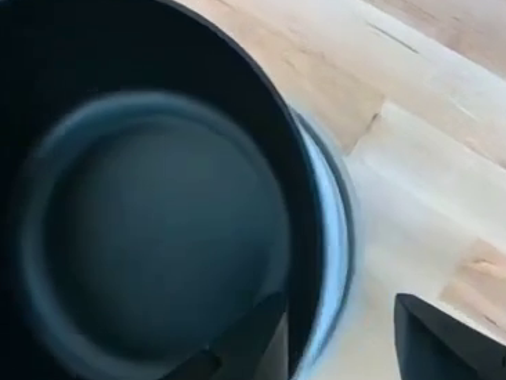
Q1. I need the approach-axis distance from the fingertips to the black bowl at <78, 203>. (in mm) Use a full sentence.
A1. Along where the gripper points, the separation between its tips and the black bowl at <78, 203> is 106 millimetres.

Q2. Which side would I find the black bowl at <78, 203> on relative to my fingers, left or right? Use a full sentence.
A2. To bring the tool in line with the black bowl at <78, 203>, nudge it left.

